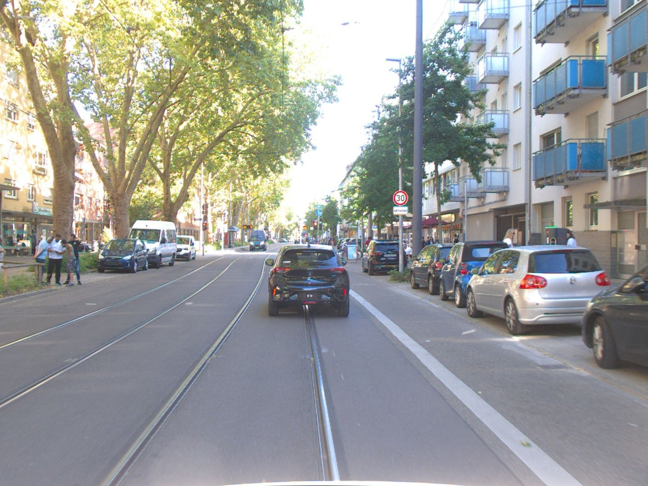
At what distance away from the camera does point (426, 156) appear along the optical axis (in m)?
25.5

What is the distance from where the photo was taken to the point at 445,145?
2618 centimetres

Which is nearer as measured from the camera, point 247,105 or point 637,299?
point 637,299

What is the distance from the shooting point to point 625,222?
22.4m

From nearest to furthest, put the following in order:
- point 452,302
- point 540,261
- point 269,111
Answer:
point 540,261
point 452,302
point 269,111

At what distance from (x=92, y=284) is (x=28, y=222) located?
100 feet

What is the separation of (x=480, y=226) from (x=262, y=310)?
26.9 metres

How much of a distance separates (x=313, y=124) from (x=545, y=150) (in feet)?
74.9

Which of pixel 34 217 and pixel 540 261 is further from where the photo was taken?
pixel 34 217

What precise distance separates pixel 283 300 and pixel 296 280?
474mm

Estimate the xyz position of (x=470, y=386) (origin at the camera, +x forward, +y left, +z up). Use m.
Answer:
(7.25, -1.61, -1.51)

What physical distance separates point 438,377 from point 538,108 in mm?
21122

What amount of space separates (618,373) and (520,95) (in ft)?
86.2

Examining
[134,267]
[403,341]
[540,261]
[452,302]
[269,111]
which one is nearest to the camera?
[403,341]

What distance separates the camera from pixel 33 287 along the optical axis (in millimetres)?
20702

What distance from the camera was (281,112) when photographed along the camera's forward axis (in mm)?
50975

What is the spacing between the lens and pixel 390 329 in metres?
11.7

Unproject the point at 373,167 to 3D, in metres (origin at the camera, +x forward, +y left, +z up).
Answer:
(45.14, -3.42, 4.94)

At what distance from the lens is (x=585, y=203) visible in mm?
22585

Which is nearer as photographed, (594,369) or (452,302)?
(594,369)

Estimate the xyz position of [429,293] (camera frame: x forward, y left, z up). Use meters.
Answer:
(19.68, -3.18, -1.45)

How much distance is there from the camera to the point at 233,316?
13.3 m

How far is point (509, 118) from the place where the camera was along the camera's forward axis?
33.2m
